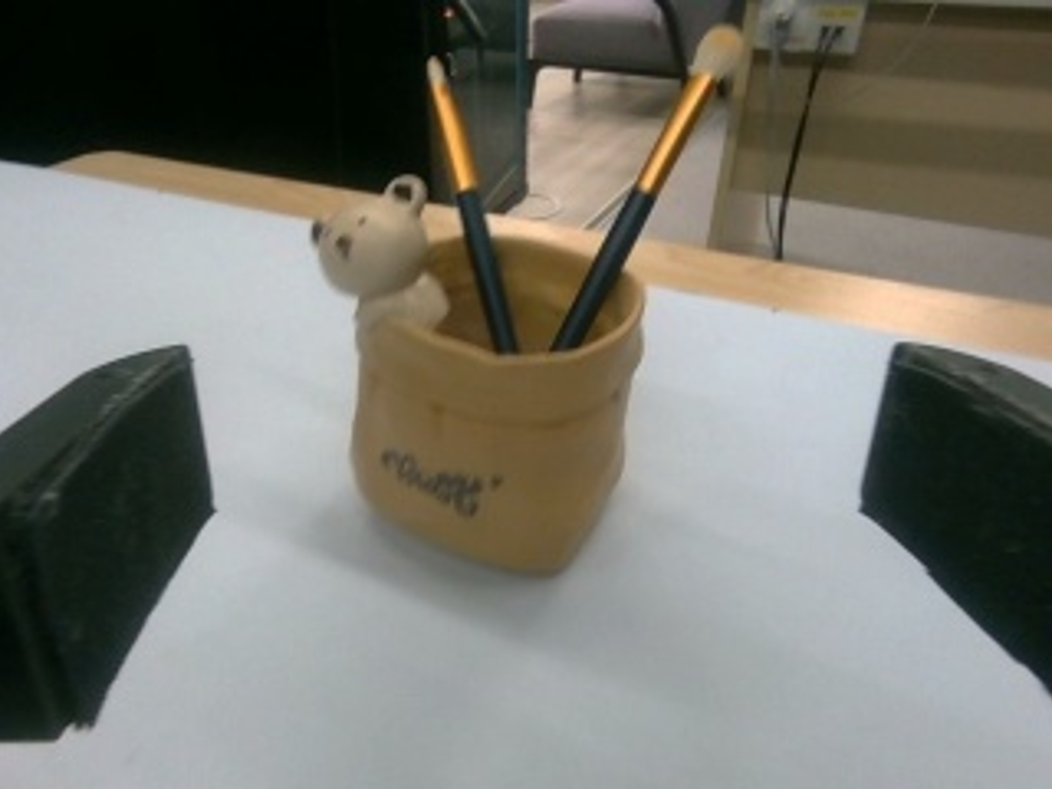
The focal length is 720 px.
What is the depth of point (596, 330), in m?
0.211
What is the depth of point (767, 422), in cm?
26.9
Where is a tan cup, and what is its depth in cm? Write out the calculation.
Position in the image: (488, 432)
Edges: (358, 380), (621, 421)
Span in pixels = √((621 − 358)² + (421 − 380)²) = 266 px
Real span ≈ 7.3 cm
Distance = focal length × real span ÷ span in pixels = 720 × 7.3 ÷ 266 = 19.8 cm
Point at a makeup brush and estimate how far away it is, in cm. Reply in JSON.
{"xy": [721, 44], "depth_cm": 19.1}
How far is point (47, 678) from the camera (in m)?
0.062
